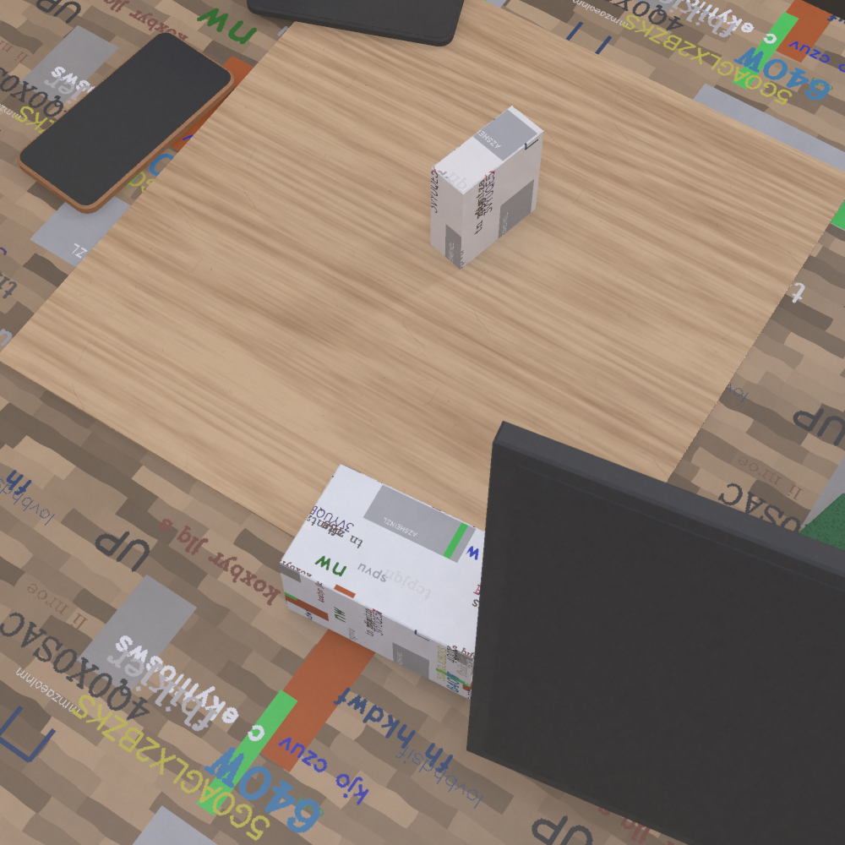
Along the camera's viewing axis, the phone at (125, 122) is 108.2 cm out.
The actual distance between point (407, 573) and the box at (485, 187) is close to 25.8 cm.
Between point (685, 836) and point (831, 516), the lens is nearest to point (685, 836).
Seen from the camera, point (393, 372) lies further off than point (653, 842) by about 13.6 cm.
From the viewpoint of this photo, the box at (485, 187) is 97.7 cm away.
From the camera, point (121, 340) is more distant than point (407, 573) by 14.7 cm.
In camera coordinates, point (25, 793) has a depth of 87.2 cm.
The real-world distance between point (121, 340) and the phone at (125, 122) is approximately 17.0 cm.
